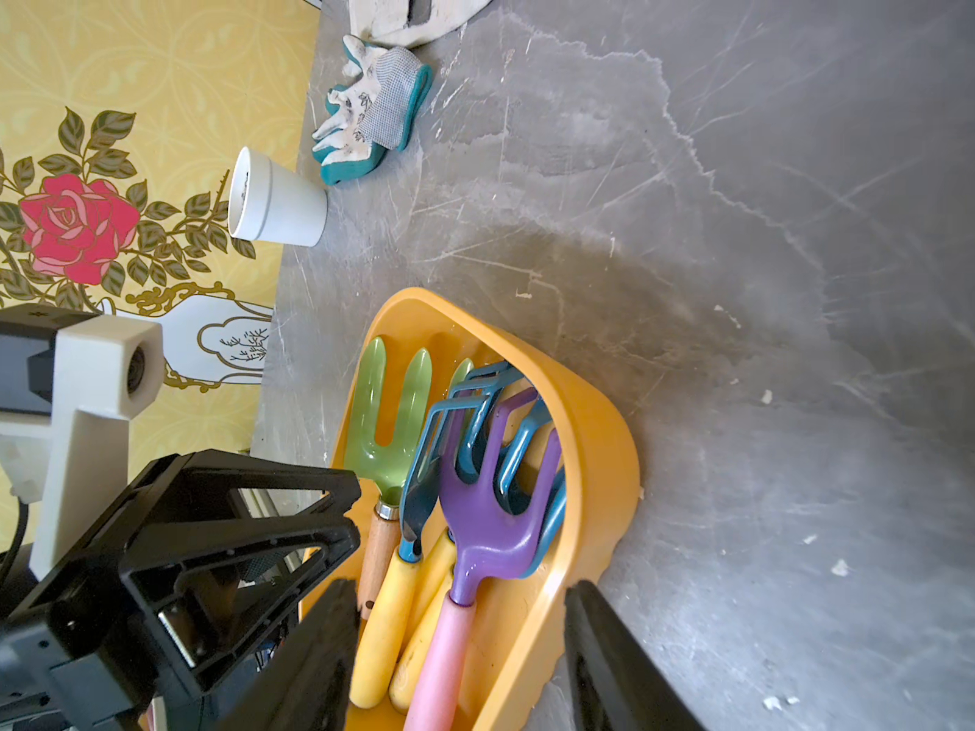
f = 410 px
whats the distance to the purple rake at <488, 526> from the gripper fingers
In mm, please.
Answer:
109
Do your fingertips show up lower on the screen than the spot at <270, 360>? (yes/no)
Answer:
yes
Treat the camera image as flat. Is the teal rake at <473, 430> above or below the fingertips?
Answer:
above
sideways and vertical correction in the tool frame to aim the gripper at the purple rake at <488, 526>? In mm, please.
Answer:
right by 16, down by 66
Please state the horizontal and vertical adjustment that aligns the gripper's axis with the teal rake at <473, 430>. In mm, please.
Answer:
right by 10, down by 37
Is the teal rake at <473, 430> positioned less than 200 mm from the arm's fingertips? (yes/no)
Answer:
yes
